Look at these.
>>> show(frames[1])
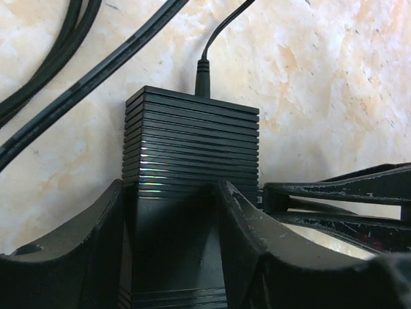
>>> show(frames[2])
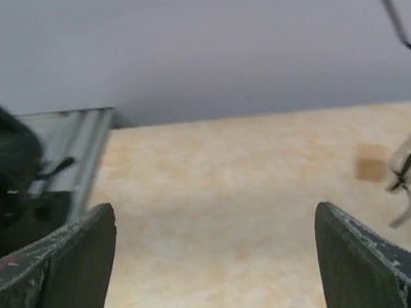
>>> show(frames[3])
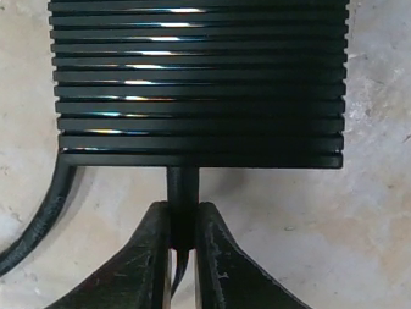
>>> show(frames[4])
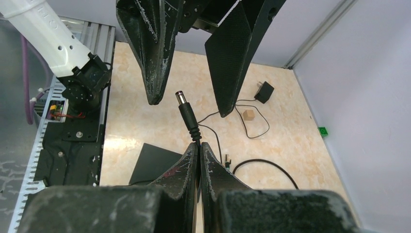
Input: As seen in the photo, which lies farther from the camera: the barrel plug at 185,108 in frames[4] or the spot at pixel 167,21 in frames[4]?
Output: The barrel plug at 185,108 in frames[4]
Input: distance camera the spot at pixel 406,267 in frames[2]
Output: Around 91 mm
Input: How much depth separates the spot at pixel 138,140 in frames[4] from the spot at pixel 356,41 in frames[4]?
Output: Around 154 mm
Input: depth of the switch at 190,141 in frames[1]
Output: Around 152 mm
